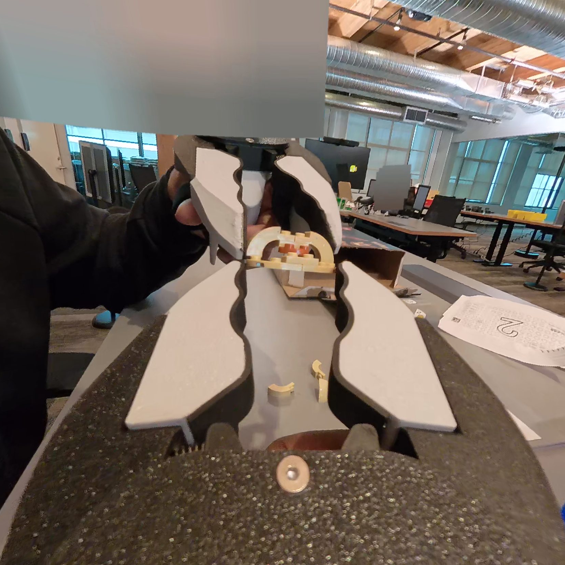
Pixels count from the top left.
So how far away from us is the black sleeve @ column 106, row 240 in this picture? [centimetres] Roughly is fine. 34 cm.
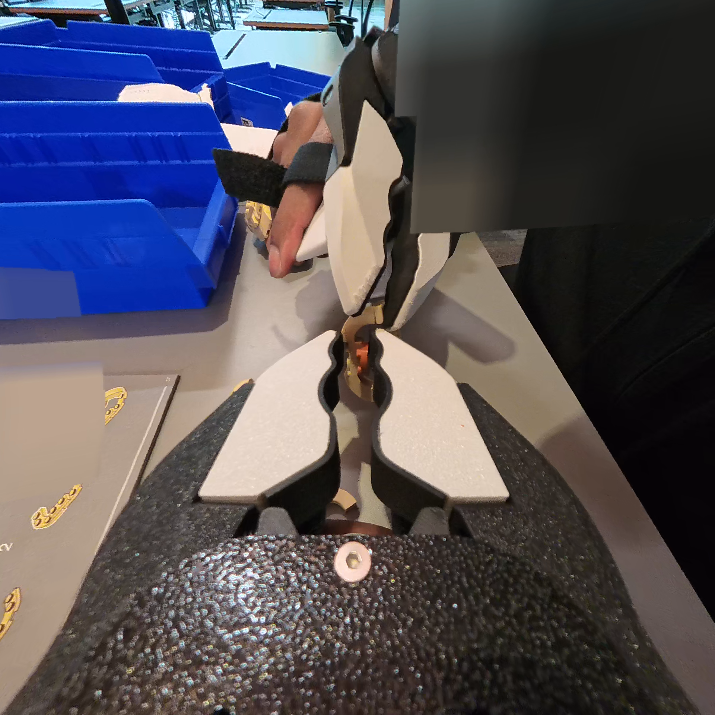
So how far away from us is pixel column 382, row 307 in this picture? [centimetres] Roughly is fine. 13 cm.
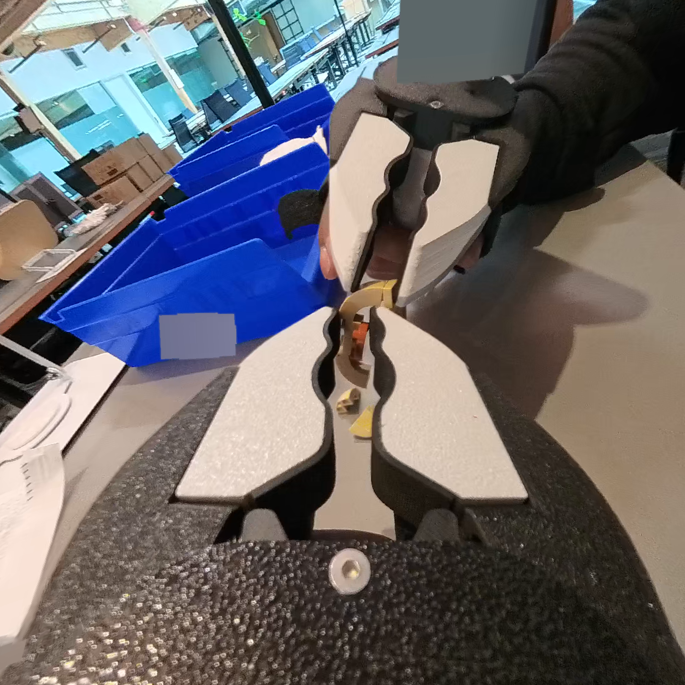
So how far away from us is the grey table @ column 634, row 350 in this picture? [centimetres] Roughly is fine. 18 cm.
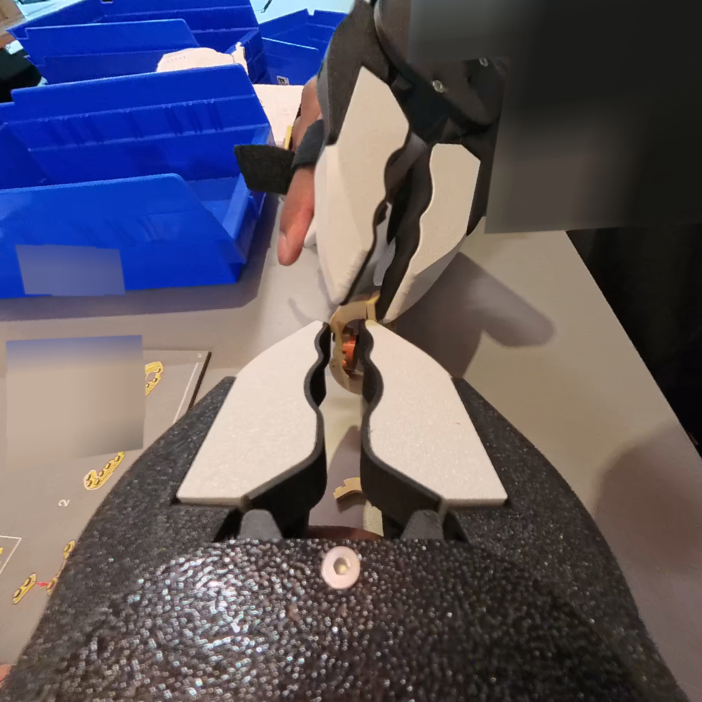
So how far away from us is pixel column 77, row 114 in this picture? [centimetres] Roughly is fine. 33 cm.
